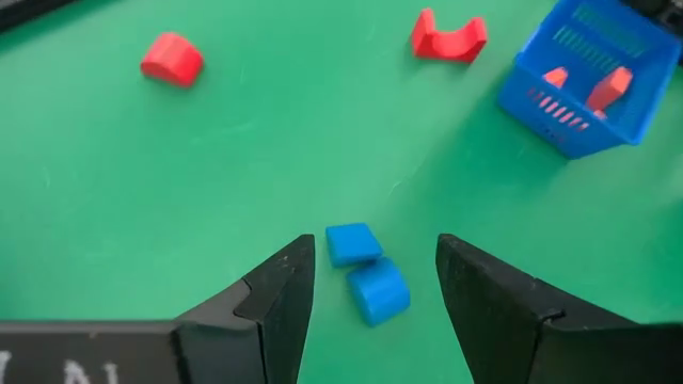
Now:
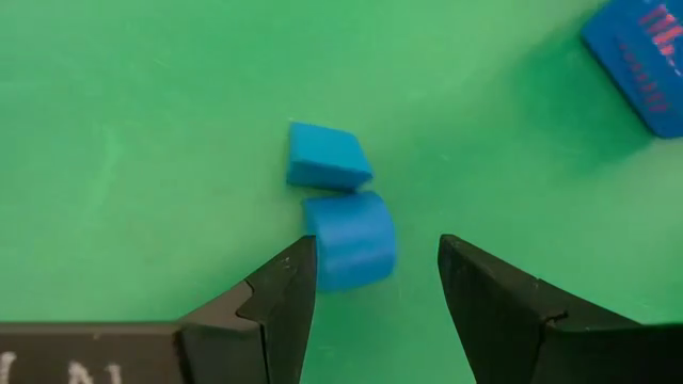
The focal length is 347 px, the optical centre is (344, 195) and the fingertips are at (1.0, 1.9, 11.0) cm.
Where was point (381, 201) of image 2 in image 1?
[392, 262]
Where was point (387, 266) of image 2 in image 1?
[404, 305]
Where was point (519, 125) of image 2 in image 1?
[468, 180]
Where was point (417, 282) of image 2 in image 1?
[426, 309]
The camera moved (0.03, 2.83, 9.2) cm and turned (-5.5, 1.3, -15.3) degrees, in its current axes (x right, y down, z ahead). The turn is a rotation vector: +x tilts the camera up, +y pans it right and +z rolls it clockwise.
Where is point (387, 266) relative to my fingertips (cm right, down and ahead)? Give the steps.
Same point in image 1: (404, 305)
Lens distortion: small, but the parallax is too slight for a reliable depth
Depth ≈ 13.3 cm
Right of the camera = (x - centre x) · depth / focal length = (387 - 344) · 13.3 / 347 = 1.6 cm
Down from the camera = (y - centre y) · depth / focal length = (266 - 195) · 13.3 / 347 = 2.7 cm
From the fingertips = (right, down, depth) - fingertips = (1.6, 2.7, 13.3) - (1.0, 1.9, 11.0) = (0.6, 0.8, 2.3) cm
Would the fingertips close on that exact spot? no
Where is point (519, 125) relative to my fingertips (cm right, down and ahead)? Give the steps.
Same point in image 1: (468, 180)
Lens distortion: small
Corrected for the turn = (468, 180) rotated by (5.5, -1.3, 15.3) degrees = (464, 179)
Disparity in x = 464 - 519 = -55 px
Pixels from centre = 464 - 344 = 120 px
Depth = (focal length · move right - pixels from centre · move ahead) / disparity = (347 · 0.03 - 120 · 9.2) / (-55) = (10.41 - 1104) / (-55) = -1093.59 / (-55) = 19.9 cm
Right of the camera = (x - centre x) · depth / focal length = (519 - 344) · 19.9 / 347 = 10.0 cm
Down from the camera = (y - centre y) · depth / focal length = (125 - 195) · 19.9 / 347 = -4.0 cm
From the fingertips = (right, down, depth) - fingertips = (10.0, -4.0, 19.9) - (1.0, 1.9, 11.0) = (9.0, -5.9, 8.9) cm
Would the fingertips close on that exact spot? no
